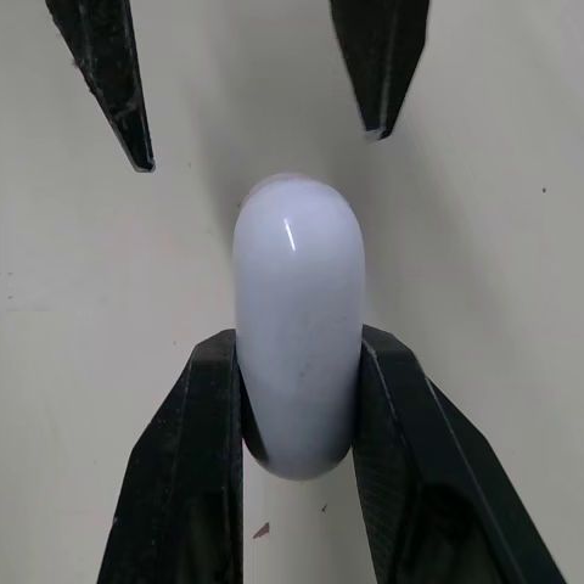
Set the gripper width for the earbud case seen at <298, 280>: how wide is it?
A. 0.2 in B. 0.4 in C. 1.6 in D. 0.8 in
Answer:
D
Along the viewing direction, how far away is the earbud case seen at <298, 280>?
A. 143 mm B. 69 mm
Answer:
B
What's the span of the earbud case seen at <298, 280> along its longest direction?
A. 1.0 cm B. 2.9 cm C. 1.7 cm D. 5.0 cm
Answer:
D
